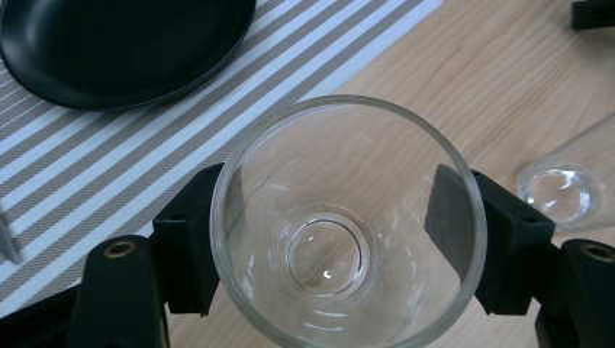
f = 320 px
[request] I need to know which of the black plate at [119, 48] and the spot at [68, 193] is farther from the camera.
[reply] The black plate at [119, 48]
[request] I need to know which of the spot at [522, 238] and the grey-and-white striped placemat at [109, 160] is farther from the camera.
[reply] The grey-and-white striped placemat at [109, 160]
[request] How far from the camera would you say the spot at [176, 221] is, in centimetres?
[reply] 7.1 cm
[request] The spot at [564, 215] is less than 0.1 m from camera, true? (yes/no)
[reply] No
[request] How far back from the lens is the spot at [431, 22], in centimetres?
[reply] 29.0 cm
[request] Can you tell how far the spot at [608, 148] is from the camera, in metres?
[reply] 0.168 m
